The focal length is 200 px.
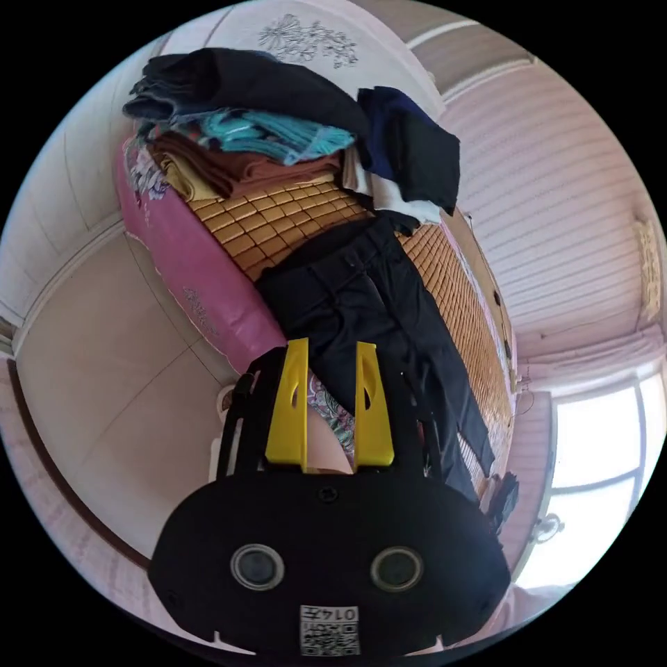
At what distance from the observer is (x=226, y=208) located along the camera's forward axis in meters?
0.21

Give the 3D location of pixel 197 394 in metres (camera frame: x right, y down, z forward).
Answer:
(-0.462, 0.183, 0.551)

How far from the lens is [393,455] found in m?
0.06

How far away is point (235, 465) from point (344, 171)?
18.89 inches

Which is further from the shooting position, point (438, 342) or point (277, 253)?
point (438, 342)

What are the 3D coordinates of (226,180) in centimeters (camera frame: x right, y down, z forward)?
(-13.1, -19.2, 16.7)

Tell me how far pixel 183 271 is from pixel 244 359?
0.16 m

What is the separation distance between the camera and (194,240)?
0.20m

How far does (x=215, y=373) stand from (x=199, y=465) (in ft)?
1.09

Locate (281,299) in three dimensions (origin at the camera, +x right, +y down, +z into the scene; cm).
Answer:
(-6.2, -4.7, 22.1)

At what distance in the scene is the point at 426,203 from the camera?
367 mm

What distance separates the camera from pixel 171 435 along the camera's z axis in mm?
466

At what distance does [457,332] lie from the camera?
0.55 metres

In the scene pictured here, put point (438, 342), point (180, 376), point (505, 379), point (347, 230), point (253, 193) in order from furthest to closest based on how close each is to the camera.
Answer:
point (505, 379)
point (180, 376)
point (438, 342)
point (347, 230)
point (253, 193)

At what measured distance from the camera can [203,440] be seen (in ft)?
1.72

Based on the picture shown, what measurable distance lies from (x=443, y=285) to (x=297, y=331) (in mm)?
521

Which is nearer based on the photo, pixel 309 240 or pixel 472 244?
pixel 309 240

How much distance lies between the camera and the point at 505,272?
1.38m

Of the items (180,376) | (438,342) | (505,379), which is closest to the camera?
(438,342)

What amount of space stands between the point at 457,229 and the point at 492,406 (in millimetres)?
1022

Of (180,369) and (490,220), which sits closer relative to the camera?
(180,369)

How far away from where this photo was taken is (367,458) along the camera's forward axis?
2.38 inches

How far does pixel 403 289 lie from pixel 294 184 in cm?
29.1
